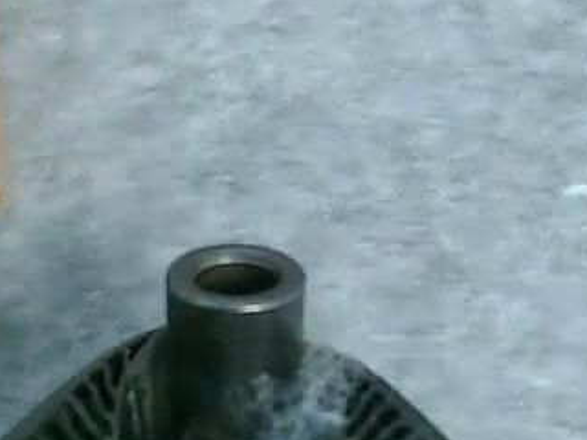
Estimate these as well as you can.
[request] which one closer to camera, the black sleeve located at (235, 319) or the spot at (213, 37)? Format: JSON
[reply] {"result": "black sleeve located at (235, 319)"}
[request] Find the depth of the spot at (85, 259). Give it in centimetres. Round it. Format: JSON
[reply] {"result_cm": 19}
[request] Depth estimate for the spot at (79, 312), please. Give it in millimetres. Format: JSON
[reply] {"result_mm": 183}
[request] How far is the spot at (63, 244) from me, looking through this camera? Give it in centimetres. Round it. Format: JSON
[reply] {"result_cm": 19}
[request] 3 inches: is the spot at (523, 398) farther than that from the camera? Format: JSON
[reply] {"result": true}
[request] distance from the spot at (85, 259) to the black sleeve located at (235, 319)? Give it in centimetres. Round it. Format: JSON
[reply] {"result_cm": 9}
